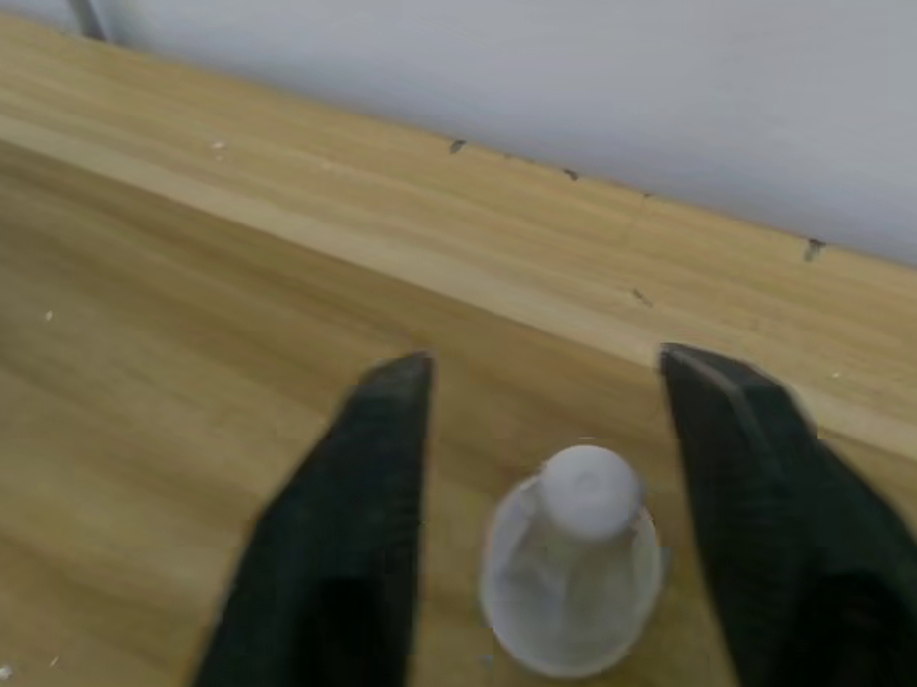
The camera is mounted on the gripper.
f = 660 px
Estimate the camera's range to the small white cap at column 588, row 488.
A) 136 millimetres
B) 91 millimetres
B) 91 millimetres
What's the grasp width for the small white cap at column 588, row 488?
14 millimetres.
